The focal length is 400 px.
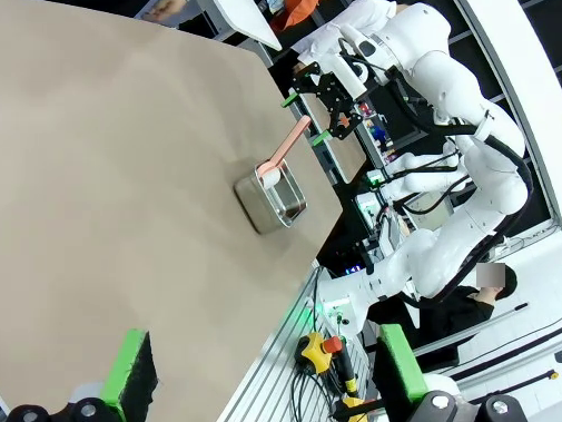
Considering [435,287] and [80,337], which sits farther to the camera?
[435,287]

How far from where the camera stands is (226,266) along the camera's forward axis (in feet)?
1.913

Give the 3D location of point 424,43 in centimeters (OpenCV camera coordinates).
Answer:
(26.0, -30.0, 65.6)

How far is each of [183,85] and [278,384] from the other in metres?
0.644

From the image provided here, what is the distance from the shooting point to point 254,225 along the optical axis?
71.3 centimetres

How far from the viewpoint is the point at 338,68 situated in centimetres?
62.2

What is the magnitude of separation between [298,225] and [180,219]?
0.414 metres

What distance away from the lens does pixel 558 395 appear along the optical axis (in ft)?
7.434

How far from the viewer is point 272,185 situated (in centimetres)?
77.8

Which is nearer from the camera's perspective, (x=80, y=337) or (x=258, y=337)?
(x=80, y=337)

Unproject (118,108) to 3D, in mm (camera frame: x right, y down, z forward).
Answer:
(-221, -142, 512)

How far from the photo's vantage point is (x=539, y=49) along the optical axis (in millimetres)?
3763

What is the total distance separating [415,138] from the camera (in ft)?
15.913

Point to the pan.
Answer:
[272, 200]

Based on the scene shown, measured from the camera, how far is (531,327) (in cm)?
318.3

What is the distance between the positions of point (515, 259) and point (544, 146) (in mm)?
1452

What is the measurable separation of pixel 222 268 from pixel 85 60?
35.4 cm

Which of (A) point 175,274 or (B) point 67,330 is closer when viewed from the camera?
(B) point 67,330
